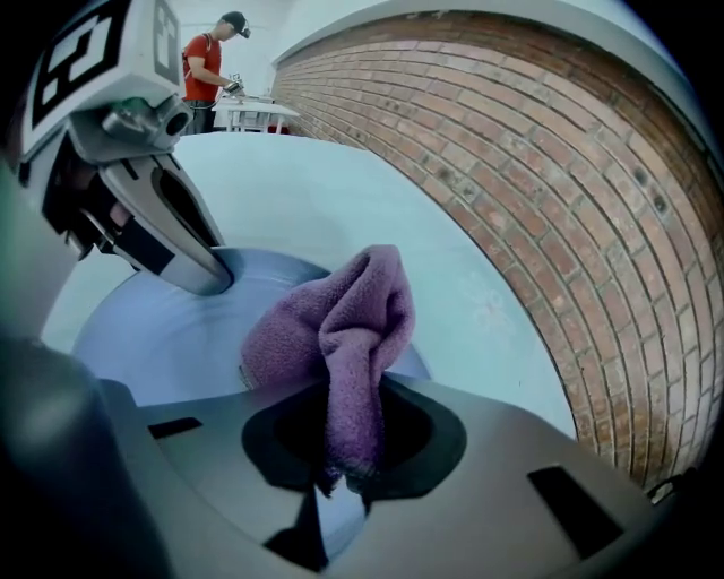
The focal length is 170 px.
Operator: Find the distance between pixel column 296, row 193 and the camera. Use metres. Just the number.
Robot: 0.229
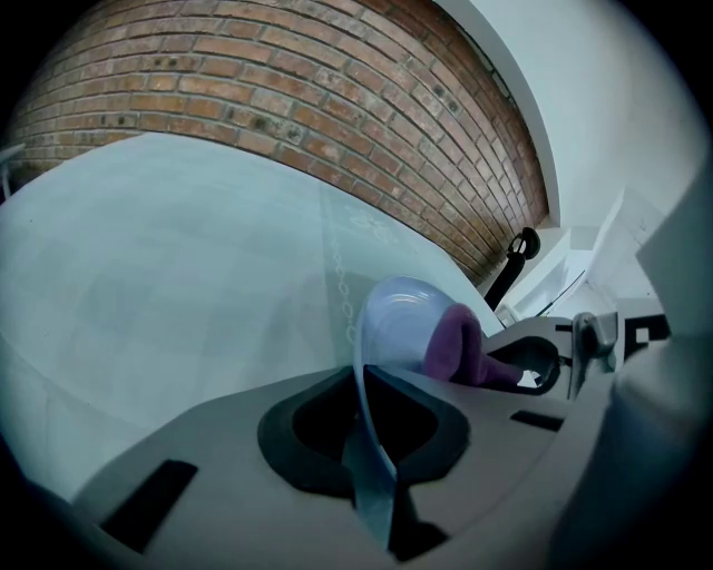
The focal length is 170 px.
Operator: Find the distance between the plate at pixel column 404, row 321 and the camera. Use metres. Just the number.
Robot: 0.168
